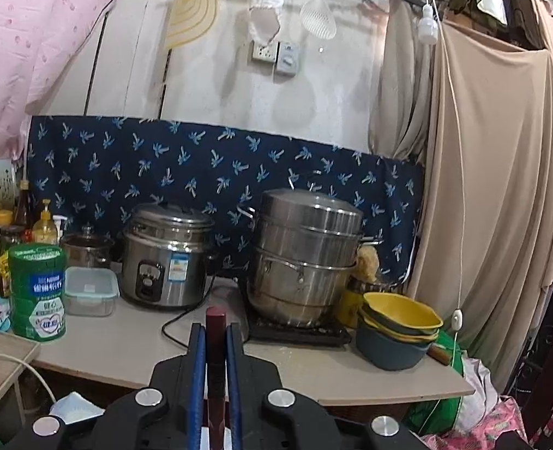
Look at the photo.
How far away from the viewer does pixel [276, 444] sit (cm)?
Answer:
6.5 cm.
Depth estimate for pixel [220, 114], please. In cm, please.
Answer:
115.0 cm.
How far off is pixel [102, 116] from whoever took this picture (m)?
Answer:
0.964 m.
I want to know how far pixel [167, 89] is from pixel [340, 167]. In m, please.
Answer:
0.672 m.
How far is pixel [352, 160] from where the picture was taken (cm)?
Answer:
116.1 cm.
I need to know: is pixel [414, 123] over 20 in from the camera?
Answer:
Yes.
